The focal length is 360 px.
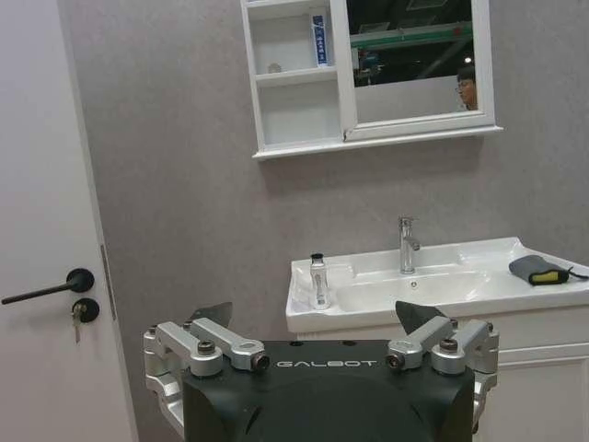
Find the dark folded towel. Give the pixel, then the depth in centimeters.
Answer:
(538, 269), 97.5 centimeters

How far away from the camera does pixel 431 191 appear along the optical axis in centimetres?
128.6

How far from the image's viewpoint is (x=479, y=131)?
45.10 inches

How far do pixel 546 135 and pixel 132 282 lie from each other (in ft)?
5.18

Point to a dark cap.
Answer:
(317,257)

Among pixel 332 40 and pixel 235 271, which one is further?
pixel 235 271

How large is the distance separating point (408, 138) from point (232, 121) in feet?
1.97

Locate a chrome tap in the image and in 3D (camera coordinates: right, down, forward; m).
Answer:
(407,243), at (0.374, 0.062, 1.225)

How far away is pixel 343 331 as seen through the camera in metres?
0.88

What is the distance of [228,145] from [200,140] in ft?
0.34

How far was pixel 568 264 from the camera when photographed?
1002 mm

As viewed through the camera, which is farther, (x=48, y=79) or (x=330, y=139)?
(x=330, y=139)

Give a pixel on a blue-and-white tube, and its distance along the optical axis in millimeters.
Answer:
(317, 40), 1186 millimeters

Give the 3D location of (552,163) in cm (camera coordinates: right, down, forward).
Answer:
(90.4, -21.9, 126.8)

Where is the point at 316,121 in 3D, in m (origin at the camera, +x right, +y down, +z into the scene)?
(0.067, -0.363, 1.259)

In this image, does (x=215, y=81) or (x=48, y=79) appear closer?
(x=48, y=79)

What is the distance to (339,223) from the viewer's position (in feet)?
4.28

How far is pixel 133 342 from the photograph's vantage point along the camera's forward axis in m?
1.38

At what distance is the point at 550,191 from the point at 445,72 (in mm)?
577

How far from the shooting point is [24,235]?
28.96 inches

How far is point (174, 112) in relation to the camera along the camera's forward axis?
127.0 cm
